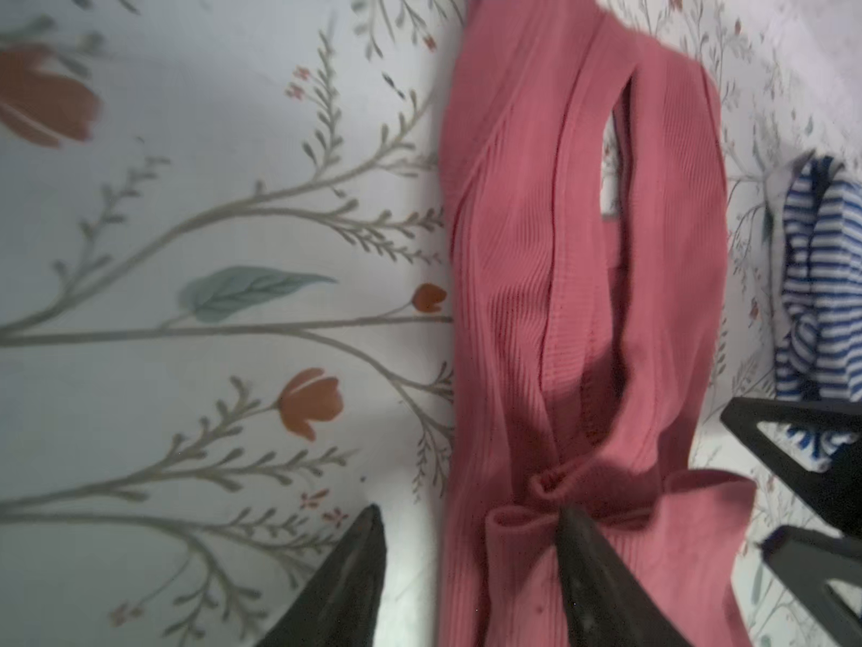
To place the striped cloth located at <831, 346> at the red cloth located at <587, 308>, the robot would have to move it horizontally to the left in the image.
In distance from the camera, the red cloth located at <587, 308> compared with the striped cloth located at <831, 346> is closer.
